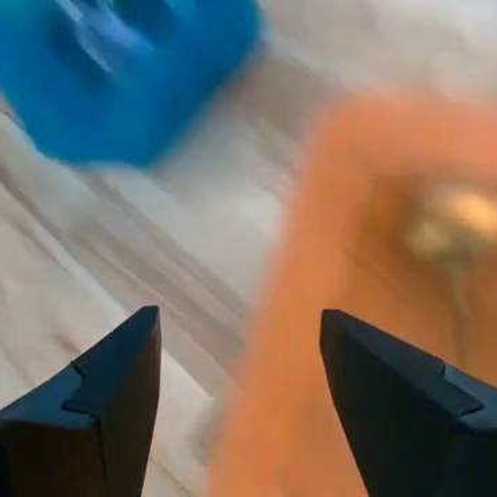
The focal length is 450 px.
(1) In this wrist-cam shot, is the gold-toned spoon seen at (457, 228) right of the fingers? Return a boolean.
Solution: true
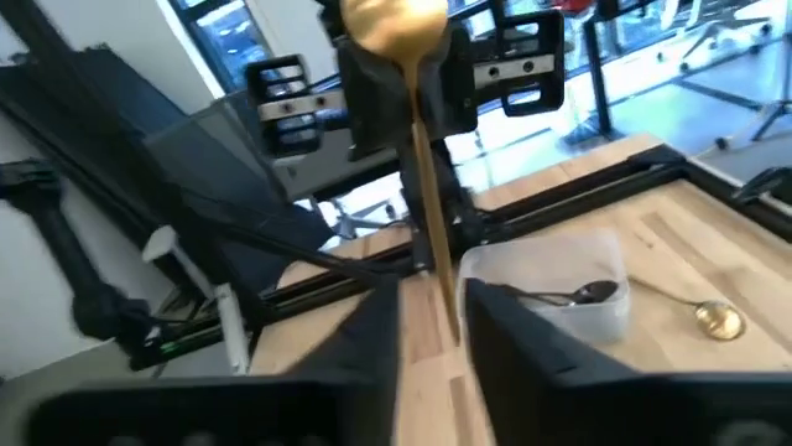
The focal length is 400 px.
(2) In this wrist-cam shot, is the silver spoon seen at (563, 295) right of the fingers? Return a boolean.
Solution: true
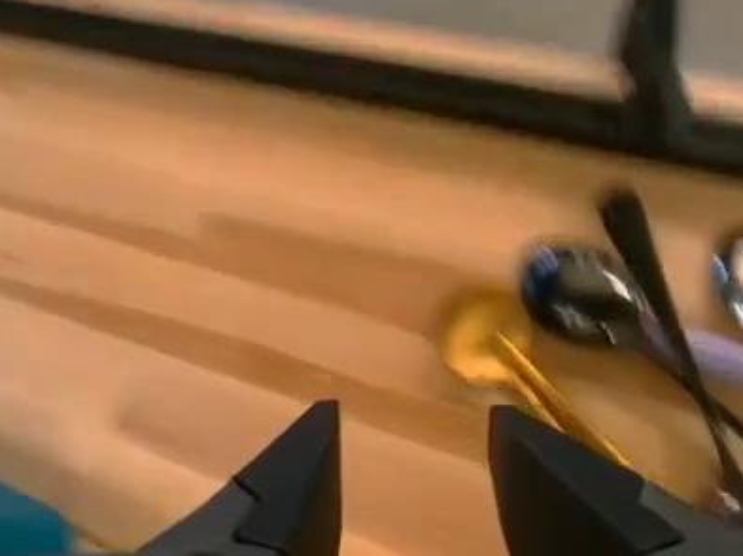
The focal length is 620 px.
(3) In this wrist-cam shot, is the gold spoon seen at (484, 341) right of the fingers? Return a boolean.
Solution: true
